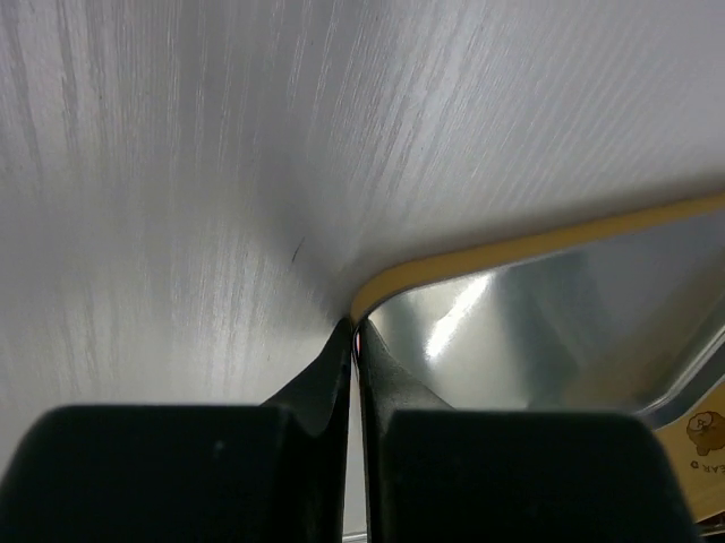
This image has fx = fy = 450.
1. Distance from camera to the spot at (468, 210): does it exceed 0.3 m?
no
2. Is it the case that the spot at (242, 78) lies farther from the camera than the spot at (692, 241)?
no
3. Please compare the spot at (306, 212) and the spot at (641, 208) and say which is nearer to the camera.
The closer one is the spot at (306, 212).
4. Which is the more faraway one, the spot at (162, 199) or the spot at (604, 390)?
Looks like the spot at (604, 390).
